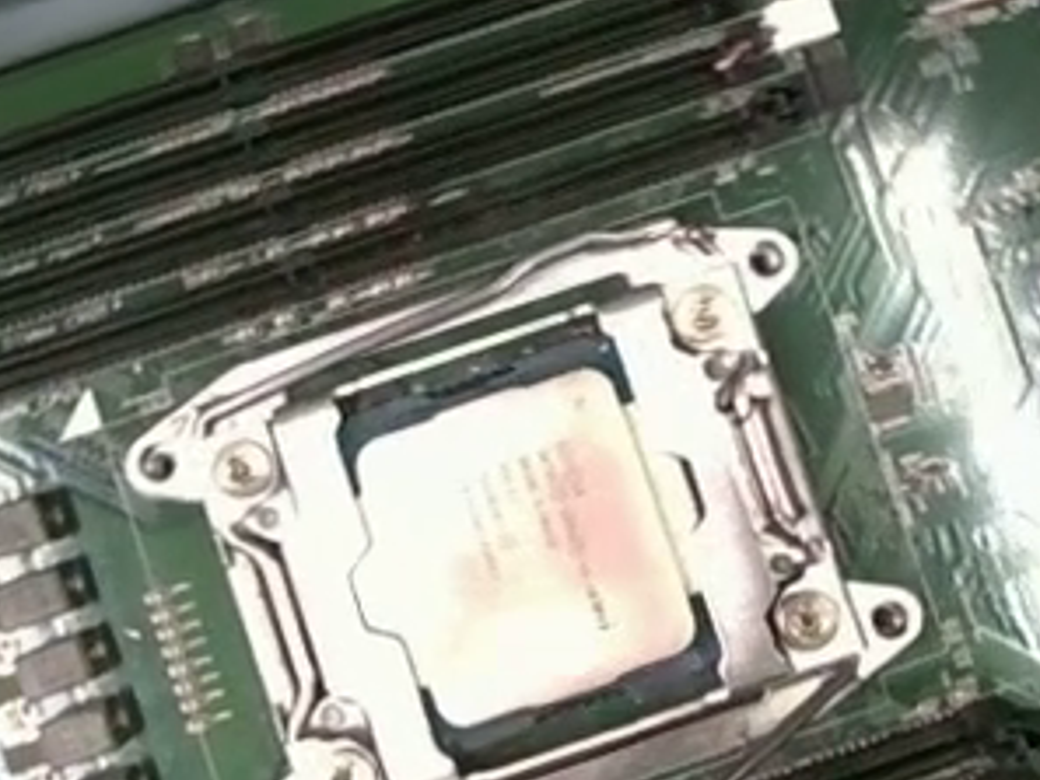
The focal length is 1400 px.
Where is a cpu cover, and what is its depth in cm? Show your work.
Pixel: (709, 417)
Endpoints: (248, 638), (795, 450)
Size in pixels = sqrt((795 - 248)^2 + (638 - 450)^2) = 578 px
True size: about 8.3 cm
Distance from the camera = focal length * true size / size in pixels = 1400 * 8.3 / 578 = 20.1 cm
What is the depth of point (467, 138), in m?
0.20
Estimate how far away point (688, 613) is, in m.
0.20
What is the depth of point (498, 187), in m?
0.20
